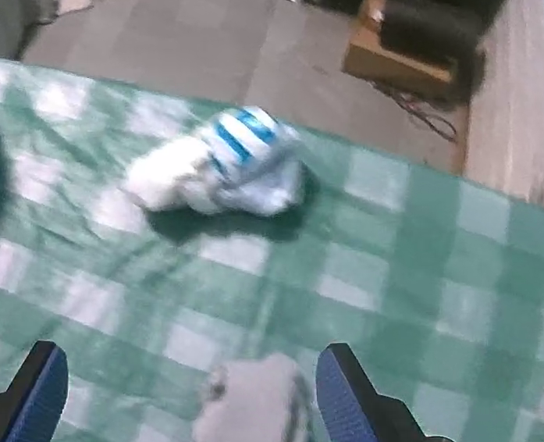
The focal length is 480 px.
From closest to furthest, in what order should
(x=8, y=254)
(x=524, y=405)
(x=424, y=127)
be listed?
(x=524, y=405), (x=8, y=254), (x=424, y=127)

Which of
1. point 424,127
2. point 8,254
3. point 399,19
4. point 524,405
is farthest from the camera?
point 424,127

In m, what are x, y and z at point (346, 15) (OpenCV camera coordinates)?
(0.200, -0.513, 1.129)

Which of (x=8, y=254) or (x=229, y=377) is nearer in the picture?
(x=229, y=377)

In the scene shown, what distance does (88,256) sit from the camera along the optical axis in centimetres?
26.5

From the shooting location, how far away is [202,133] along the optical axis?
0.796 feet

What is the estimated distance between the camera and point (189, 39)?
43.68 inches

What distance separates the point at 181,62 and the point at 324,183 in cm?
92.2

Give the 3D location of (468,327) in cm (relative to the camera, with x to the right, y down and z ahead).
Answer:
(11.4, 5.9, 25.4)

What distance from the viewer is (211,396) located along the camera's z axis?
0.710ft

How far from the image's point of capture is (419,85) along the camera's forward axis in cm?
102.4

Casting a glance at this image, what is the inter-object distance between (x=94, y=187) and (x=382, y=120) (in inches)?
34.54

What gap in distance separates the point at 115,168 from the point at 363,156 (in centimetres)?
14.8

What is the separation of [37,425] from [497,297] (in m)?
0.250

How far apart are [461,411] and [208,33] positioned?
42.15 inches

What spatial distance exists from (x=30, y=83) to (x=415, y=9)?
831 mm

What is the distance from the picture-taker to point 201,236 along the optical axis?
0.882 feet

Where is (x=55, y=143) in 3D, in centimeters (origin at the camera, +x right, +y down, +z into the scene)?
(-13.8, -5.1, 28.4)

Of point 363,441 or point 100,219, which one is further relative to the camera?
point 100,219

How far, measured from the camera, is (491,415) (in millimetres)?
240

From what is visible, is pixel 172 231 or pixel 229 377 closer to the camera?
pixel 229 377

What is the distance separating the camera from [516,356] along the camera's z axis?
24.8 cm

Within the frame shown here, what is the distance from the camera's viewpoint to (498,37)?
0.902 metres
